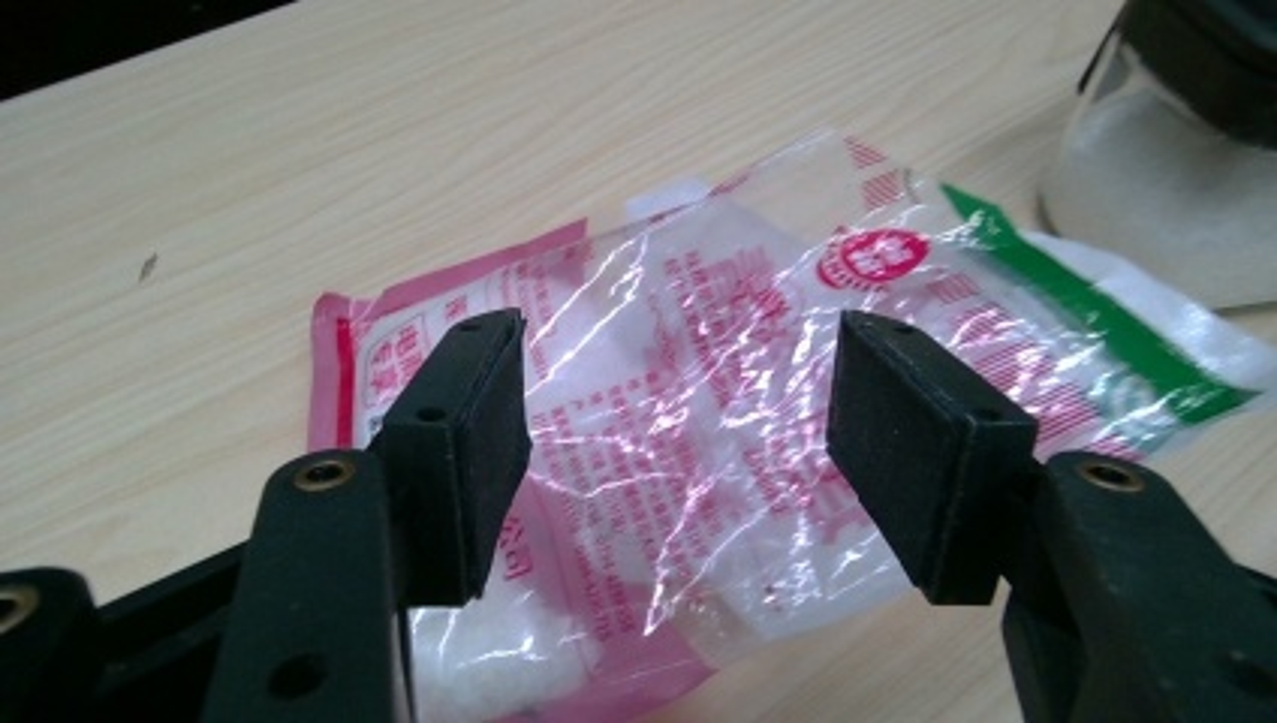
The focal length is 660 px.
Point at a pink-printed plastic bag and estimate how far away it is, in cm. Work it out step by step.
Pixel: (688, 549)
Edges: (723, 185), (859, 609)
Apparent span = sqrt((859 - 723)^2 + (609 - 185)^2) = 445 px
Real span ≈ 10.9 cm
Distance = focal length * real span / apparent span = 660 * 10.9 / 445 = 16.2 cm
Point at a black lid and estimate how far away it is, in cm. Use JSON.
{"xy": [1203, 40], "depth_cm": 16.3}
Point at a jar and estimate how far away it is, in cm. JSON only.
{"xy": [1158, 188], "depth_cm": 18.9}
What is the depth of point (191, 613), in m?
0.07
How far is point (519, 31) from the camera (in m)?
0.37
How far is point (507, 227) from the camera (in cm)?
27.0
